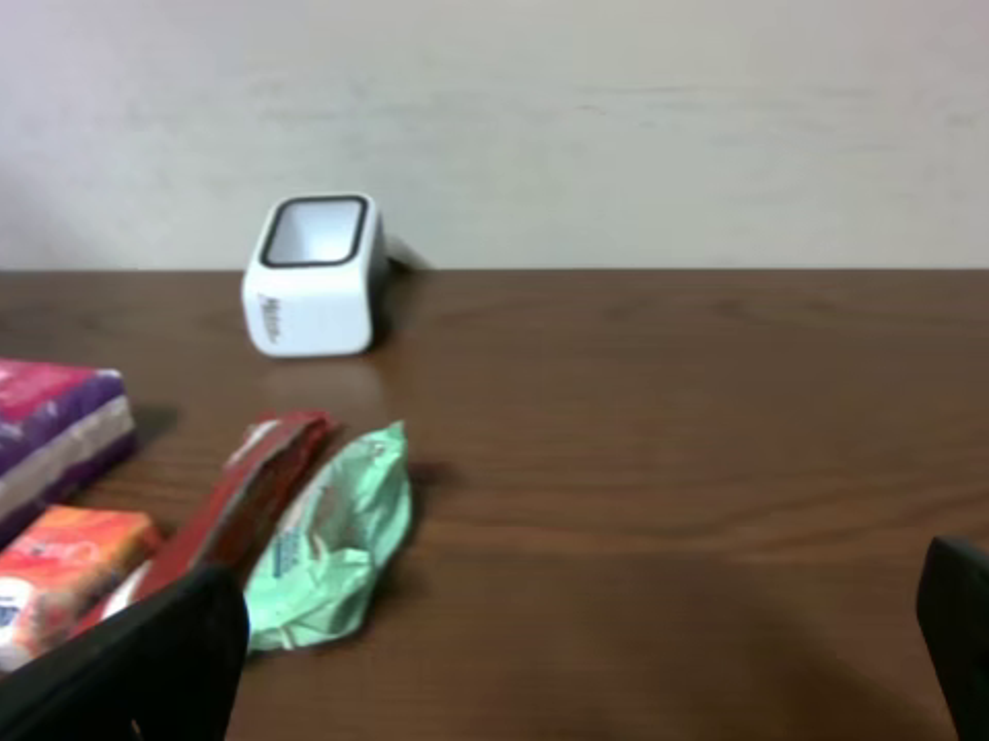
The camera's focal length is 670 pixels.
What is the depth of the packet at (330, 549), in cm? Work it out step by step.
Physical size ≈ 10.7 cm
Opposite edges: (282, 647), (393, 424)
Apparent size = √((393 - 282)² + (647 - 424)²) = 249 px
Distance = focal length · physical size / apparent size = 670 · 10.7 / 249 = 28.8 cm
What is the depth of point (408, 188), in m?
0.582
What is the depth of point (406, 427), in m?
0.413
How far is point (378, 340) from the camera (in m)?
0.508
